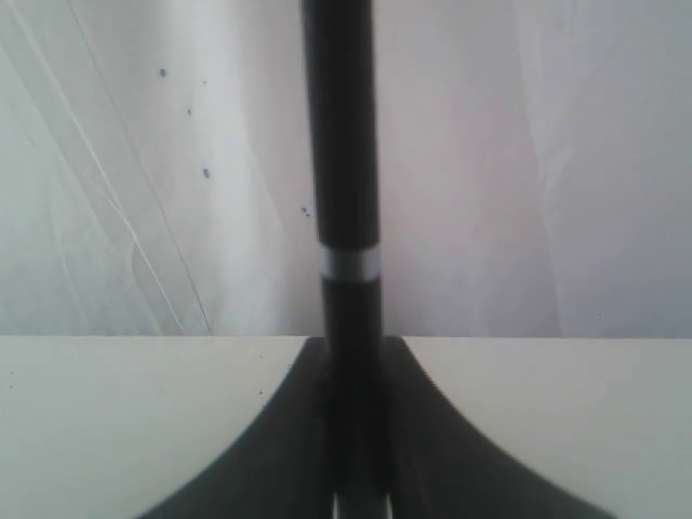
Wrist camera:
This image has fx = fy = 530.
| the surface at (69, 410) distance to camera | 0.497m |
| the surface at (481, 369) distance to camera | 0.410m |
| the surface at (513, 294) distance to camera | 0.511m |
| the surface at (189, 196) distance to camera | 0.586m |
